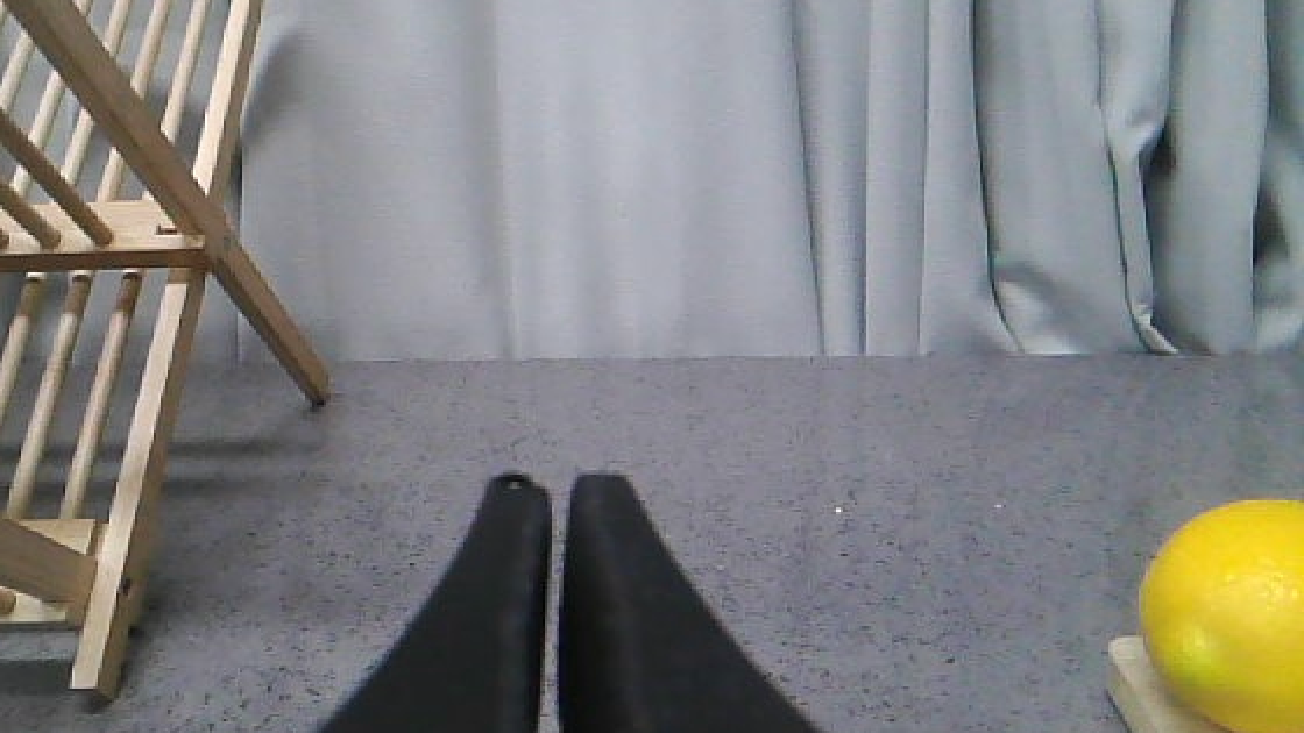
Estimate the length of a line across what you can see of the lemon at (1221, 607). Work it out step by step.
Real size: about 6.3 cm
Opposite edges: (1221, 506), (1221, 724)
Size in the image = 724 - 506 = 218 px
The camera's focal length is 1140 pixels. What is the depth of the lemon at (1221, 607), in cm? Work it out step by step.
Depth = focal length * real size / size in the image = 1140 * 6.3 / 218 = 32.9 cm
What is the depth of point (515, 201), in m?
0.735
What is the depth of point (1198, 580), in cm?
33.9
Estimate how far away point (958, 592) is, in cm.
46.1
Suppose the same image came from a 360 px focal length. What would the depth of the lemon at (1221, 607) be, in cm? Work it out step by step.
Depth = focal length * real size / size in the image = 360 * 6.3 / 218 = 10.4 cm
